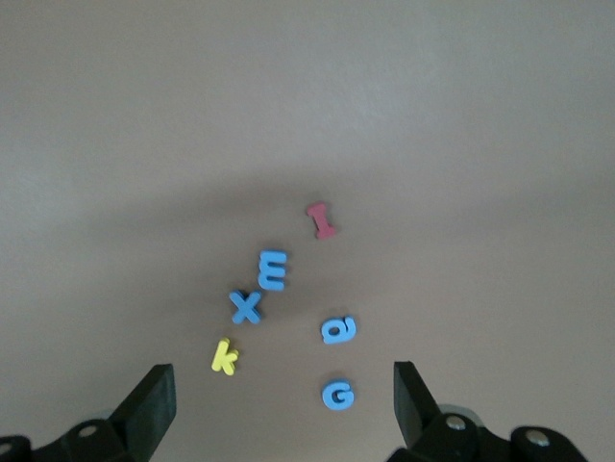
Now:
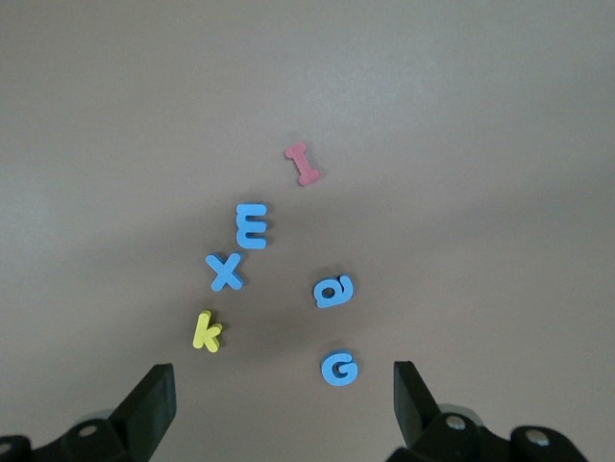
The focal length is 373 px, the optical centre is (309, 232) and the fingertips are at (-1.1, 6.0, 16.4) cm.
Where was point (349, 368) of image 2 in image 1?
[346, 395]
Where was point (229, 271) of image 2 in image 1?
[249, 307]
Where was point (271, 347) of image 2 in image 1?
[280, 374]
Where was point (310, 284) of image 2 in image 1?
[319, 323]
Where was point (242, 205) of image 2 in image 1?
[265, 252]
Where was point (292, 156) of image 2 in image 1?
[313, 214]
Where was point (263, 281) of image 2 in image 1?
[278, 318]
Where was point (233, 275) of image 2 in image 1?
[253, 311]
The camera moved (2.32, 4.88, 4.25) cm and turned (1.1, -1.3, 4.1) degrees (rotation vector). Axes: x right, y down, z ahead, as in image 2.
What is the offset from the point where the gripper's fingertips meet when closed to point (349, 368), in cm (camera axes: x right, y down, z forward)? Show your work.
Same point in image 1: (346, 395)
Lens distortion: small
Corrected for the turn = (346, 395) rotated by (-1.1, 1.3, -4.1) degrees = (367, 401)
Shift in y = 401 - 368 = 33 px
Pixels from centre = 401 - 232 = 169 px
Depth = (focal length * move down - pixels from centre * move ahead) / shift = (373 * 4.88 - 169 * 4.25) / 33 = (1820.24 - 718.25) / 33 = 1101.99 / 33 = 33.4 cm
Right of the camera = (x - centre x) * depth / focal length = (349 - 309) * 33.4 / 373 = 3.6 cm
Down from the camera = (y - centre y) * depth / focal length = (368 - 232) * 33.4 / 373 = 12.2 cm
From the fingertips = (right, down, depth) - fingertips = (3.6, 12.2, 33.4) - (-1.1, 6.0, 16.4) = (4.7, 6.2, 17.0) cm
Between the fingers? no
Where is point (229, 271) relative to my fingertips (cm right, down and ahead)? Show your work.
Same point in image 1: (249, 307)
Lens distortion: small
Corrected for the turn = (249, 307) rotated by (-1.1, 1.3, -4.1) degrees = (263, 318)
Shift in y = 318 - 271 = 47 px
Pixels from centre = 318 - 232 = 86 px
Depth = (focal length * move down - pixels from centre * move ahead) / shift = (373 * 4.88 - 86 * 4.25) / 47 = (1820.24 - 365.5) / 47 = 1454.74 / 47 = 31.0 cm
Right of the camera = (x - centre x) * depth / focal length = (229 - 309) * 31.0 / 373 = -6.6 cm
Down from the camera = (y - centre y) * depth / focal length = (271 - 232) * 31.0 / 373 = 3.2 cm
From the fingertips = (right, down, depth) - fingertips = (-6.6, 3.2, 31.0) - (-1.1, 6.0, 16.4) = (-5.5, -2.8, 14.6) cm
Between the fingers? no
